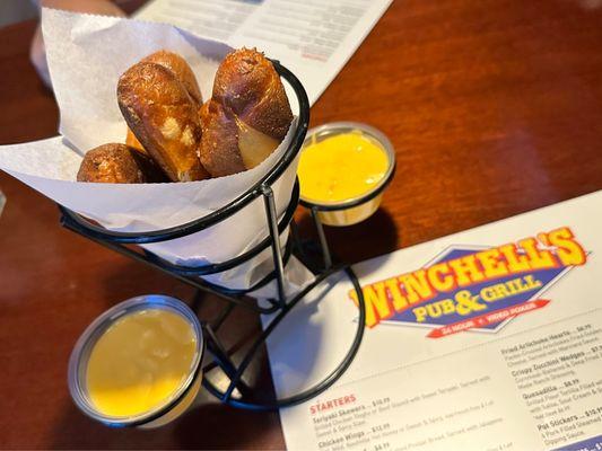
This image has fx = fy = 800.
Edge to edge, the pretzel bite at x=243, y=114 spans 3.8 cm.
A grasp on the dipping sauce cup at x=138, y=363 requires a jaw opening of about 7.4 cm.
A straight line from the dipping sauce cup at x=138, y=363 to the pretzel bite at x=243, y=114 would be 14.1 cm long.
The estimated depth of the dipping sauce cup at x=138, y=363 from the camera is 40.3 cm.
